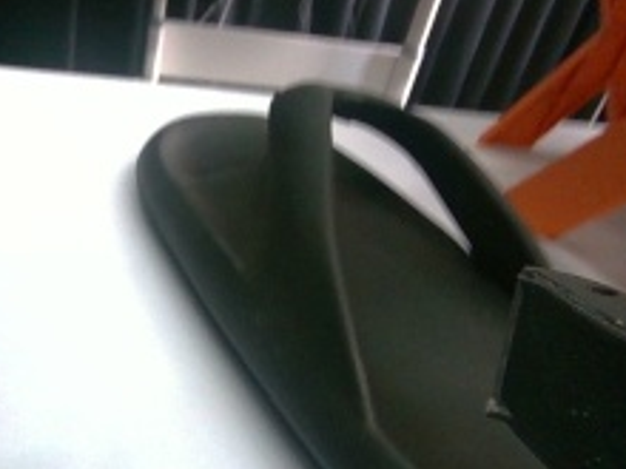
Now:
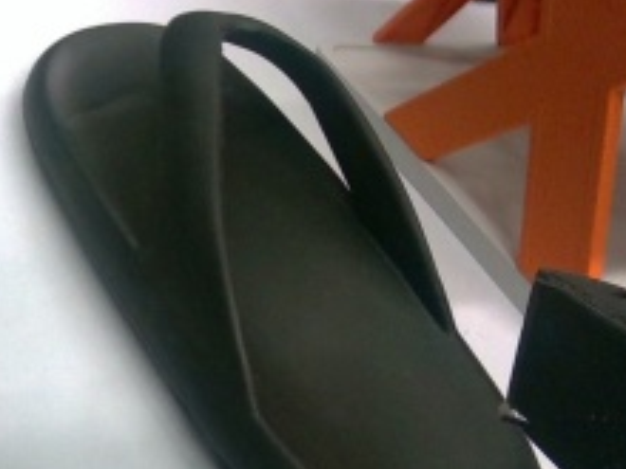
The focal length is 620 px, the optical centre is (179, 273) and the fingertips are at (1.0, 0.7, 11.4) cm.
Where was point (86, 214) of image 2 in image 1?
[193, 249]
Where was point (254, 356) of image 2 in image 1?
[370, 370]
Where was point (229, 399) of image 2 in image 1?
[340, 404]
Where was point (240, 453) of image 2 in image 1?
[352, 466]
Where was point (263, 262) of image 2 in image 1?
[377, 305]
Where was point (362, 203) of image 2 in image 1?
[485, 250]
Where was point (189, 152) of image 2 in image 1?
[298, 182]
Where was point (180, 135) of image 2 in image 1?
[288, 169]
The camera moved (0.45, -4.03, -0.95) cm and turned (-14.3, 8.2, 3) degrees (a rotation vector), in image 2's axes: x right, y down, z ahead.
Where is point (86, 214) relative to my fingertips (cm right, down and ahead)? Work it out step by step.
In image 1: (193, 249)
Lens distortion: small
Without the rotation = (193, 249) rotated by (14.3, -8.2, -3) degrees = (97, 90)
Shift in y = 90 - 214 = -124 px
Pixels from centre = 90 - 273 = -183 px
Depth = (focal length × move down - pixels from centre × move ahead) / shift = (620 × (-4.03) - (-183) × (-0.95)) / (-124) = (-2498.6 - 173.85) / (-124) = -2672.45 / (-124) = 21.6 cm
Right of the camera = (x - centre x) × depth / focal length = (86 - 179) × 21.6 / 620 = -3.2 cm
Down from the camera = (y - centre y) × depth / focal length = (214 - 273) × 21.6 / 620 = -2.1 cm
Offset = (right, down, depth) - fingertips = (-3.2, -2.1, 21.6) - (1.0, 0.7, 11.4) = (-4.2, -2.8, 10.2) cm
Between the fingers? no
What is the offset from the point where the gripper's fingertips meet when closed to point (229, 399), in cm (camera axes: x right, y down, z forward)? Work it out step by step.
In image 1: (340, 404)
Lens distortion: small
Without the rotation = (340, 404) rotated by (14.3, -8.2, -3) degrees = (248, 240)
Shift in y = 240 - 399 = -159 px
Pixels from centre = 240 - 273 = -33 px
Depth = (focal length × move down - pixels from centre × move ahead) / shift = (620 × (-4.03) - (-33) × (-0.95)) / (-159) = (-2498.6 - 31.35) / (-159) = -2529.95 / (-159) = 15.9 cm
Right of the camera = (x - centre x) × depth / focal length = (229 - 179) × 15.9 / 620 = 1.3 cm
Down from the camera = (y - centre y) × depth / focal length = (399 - 273) × 15.9 / 620 = 3.2 cm
Offset = (right, down, depth) - fingertips = (1.3, 3.2, 15.9) - (1.0, 0.7, 11.4) = (0.3, 2.5, 4.5) cm
Between the fingers? no
